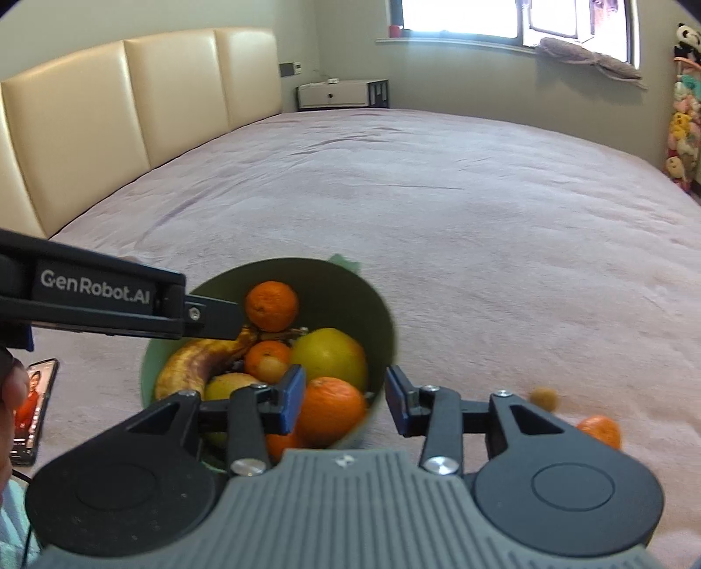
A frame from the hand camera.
Less than 14 in from the camera: is that where the orange seen at <600, 431> is? yes
Distance from the white cabinet seen at <342, 94> to the browned banana seen at <197, 363>? Use inches. A rough figure will do. 74 in
Given the cream headboard seen at <132, 110> and the browned banana seen at <197, 363>, return the one closer to the camera. the browned banana
Estimate the distance from the camera to the white cabinet seen at <342, 94>. Use inches. A rough figure will do. 65 in
How far away from the viewer does the green bowl seen at <377, 307> sit? Use inches. A rough figure will do. 9 in
Checking: how far is the yellow-green pear seen at <329, 355> from my camera right now? Use inches. A rough figure will do. 9 in
Depth of the small tan fruit seen at <544, 397> from the viewer? Use inches. A rough figure will do. 8 in
